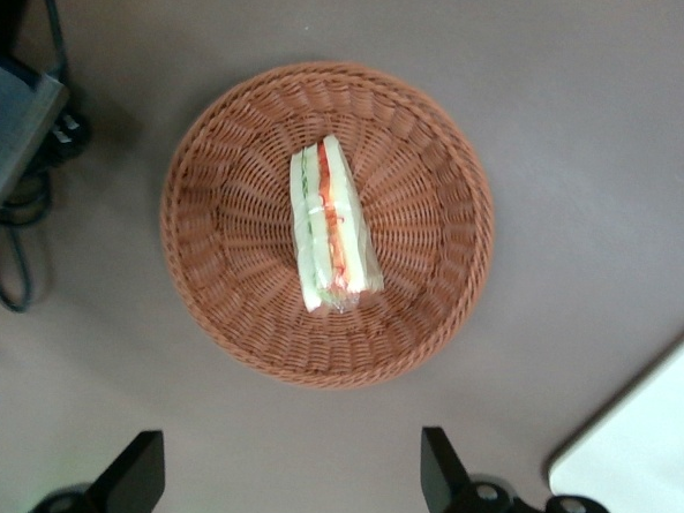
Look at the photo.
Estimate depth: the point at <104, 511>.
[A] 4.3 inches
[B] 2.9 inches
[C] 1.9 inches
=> [A]
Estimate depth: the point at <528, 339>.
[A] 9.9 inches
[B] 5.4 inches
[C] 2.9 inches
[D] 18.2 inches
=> [D]
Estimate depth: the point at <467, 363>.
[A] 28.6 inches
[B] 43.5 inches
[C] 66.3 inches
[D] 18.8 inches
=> [D]
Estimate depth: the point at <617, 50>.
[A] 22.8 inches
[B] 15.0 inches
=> [B]
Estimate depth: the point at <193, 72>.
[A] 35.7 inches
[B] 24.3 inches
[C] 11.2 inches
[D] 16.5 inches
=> [D]
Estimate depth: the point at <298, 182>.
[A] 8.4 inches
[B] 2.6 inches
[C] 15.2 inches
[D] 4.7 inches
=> [C]
